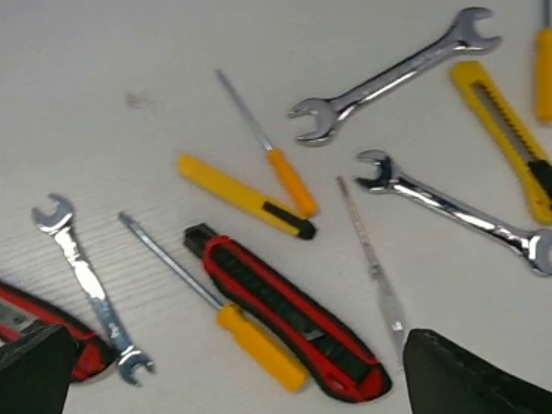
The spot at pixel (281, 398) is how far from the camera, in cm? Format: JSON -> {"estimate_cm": 35.7}
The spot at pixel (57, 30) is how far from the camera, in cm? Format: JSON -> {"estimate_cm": 41.3}
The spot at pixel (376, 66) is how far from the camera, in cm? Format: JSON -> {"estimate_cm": 42.4}
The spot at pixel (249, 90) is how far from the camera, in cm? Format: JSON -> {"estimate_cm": 41.2}
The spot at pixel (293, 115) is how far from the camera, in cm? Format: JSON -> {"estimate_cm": 40.8}
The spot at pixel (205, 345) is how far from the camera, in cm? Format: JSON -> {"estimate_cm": 36.2}
